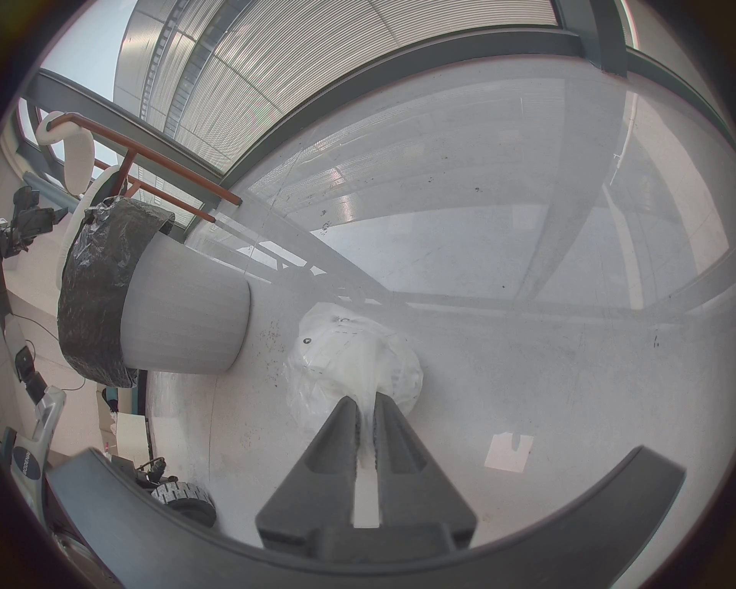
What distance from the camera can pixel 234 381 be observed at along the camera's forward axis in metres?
0.260

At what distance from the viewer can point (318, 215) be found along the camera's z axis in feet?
0.828

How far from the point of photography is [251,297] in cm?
29.3

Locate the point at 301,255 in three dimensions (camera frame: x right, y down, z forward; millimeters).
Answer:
(-83, -50, 244)

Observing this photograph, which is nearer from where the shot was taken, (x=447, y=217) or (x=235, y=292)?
(x=447, y=217)

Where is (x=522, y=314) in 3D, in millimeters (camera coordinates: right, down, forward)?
(97, 12, 104)

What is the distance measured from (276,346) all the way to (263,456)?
0.142 meters

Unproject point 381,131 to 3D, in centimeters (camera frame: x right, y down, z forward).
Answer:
(2.1, -24.3, 24.4)

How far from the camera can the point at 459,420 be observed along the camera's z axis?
0.106 m

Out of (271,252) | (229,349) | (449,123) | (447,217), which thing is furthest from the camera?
(271,252)

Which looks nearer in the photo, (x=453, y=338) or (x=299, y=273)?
(x=453, y=338)

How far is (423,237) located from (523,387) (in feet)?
0.427

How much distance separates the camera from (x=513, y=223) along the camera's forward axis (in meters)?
0.121

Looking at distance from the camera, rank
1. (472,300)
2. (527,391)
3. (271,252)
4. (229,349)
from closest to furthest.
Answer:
(527,391) → (472,300) → (229,349) → (271,252)

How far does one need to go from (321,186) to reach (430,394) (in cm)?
29.8

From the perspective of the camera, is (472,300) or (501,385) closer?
(501,385)

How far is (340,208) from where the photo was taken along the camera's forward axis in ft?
0.755

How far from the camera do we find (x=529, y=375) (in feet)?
0.302

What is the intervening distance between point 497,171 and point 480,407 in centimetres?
18.5

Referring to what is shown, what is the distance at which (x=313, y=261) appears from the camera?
0.226m

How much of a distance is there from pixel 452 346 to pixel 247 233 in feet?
1.491

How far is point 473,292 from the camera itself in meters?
0.125

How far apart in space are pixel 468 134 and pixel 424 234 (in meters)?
0.136
